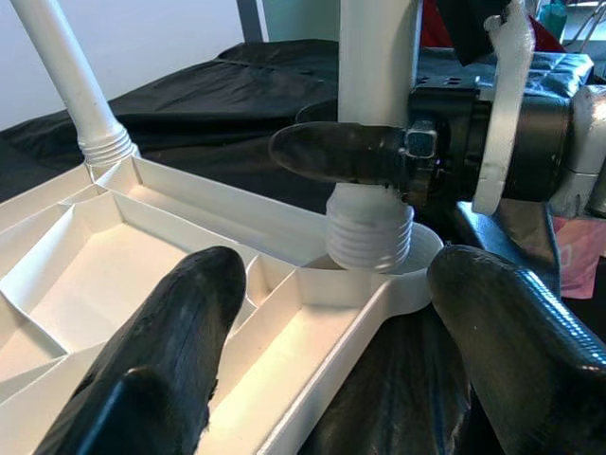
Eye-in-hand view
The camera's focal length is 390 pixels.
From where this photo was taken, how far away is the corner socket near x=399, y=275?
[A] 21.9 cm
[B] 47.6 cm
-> A
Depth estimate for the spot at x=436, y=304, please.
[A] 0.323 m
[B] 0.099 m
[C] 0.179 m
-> B
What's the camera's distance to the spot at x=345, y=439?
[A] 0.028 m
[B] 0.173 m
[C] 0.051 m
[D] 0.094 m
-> B
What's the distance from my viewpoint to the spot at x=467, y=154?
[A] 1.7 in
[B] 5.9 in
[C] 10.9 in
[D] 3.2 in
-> B
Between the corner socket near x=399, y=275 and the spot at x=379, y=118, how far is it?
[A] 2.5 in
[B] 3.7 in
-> B
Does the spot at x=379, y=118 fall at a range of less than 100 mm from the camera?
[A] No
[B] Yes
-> A
